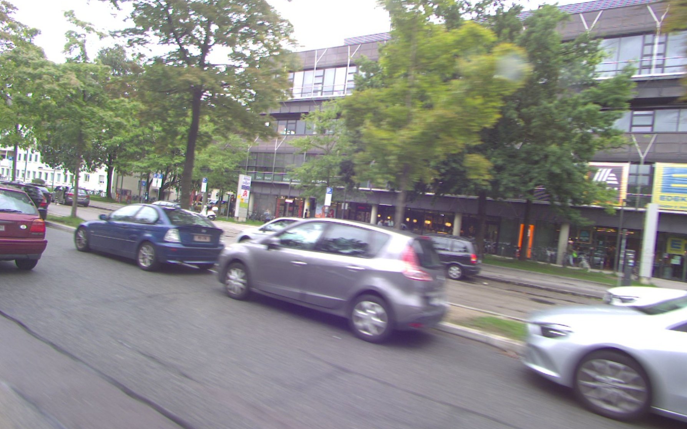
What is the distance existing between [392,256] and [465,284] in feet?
31.3

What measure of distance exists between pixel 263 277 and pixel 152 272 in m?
3.28

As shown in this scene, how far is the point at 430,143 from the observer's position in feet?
26.1

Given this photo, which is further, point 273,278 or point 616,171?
point 616,171

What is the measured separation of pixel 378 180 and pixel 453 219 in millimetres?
26230

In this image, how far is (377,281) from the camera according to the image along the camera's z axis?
5261 mm

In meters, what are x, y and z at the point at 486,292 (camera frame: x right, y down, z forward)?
(4.70, 2.47, 12.40)

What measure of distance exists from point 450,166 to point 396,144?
902cm

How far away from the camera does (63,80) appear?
14.0m

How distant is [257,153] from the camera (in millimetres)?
42935

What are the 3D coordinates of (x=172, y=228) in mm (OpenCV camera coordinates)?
(-3589, 284, 7984)

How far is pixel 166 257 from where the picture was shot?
7890 mm

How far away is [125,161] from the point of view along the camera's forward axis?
38874 mm

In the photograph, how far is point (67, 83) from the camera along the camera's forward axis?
1367cm

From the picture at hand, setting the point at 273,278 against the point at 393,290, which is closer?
the point at 393,290

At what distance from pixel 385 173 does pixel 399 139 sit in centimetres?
120

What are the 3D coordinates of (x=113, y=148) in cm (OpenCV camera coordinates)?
(-2366, -660, 3945)

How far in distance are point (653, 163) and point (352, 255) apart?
2866 cm

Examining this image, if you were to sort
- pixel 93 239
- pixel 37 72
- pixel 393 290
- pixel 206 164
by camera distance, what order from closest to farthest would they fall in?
1. pixel 393 290
2. pixel 93 239
3. pixel 37 72
4. pixel 206 164

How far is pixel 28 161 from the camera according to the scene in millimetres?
69096

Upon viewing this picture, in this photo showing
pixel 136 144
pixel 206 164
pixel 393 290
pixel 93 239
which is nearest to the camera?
pixel 393 290

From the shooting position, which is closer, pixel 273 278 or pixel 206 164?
pixel 273 278

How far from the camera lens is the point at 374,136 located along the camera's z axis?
8081 mm
